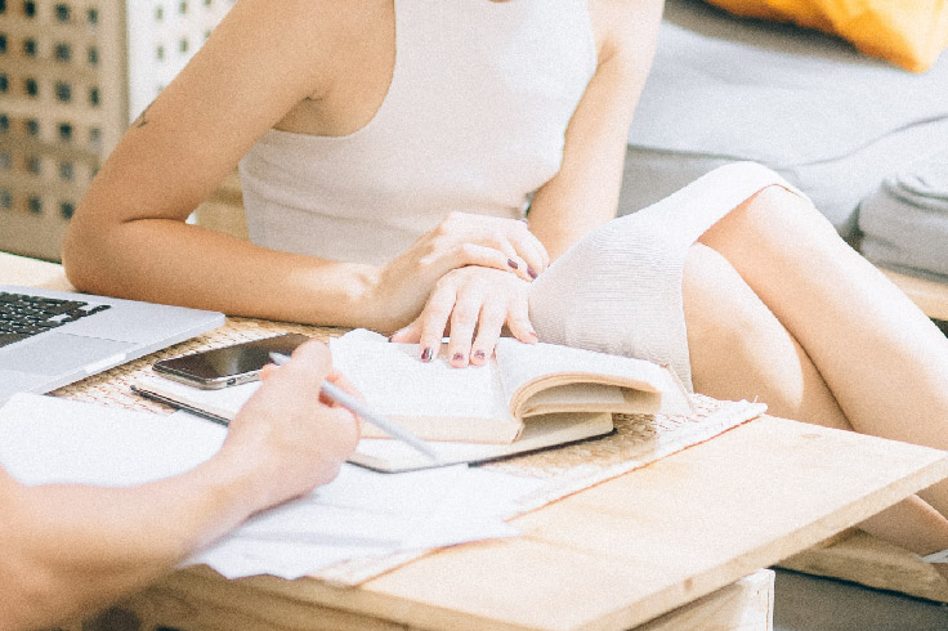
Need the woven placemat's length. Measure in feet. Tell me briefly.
It measures roughly 1.5 feet.
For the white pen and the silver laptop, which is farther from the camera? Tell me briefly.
That's the silver laptop.
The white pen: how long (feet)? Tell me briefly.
Roughly 0.4 feet at its longest.
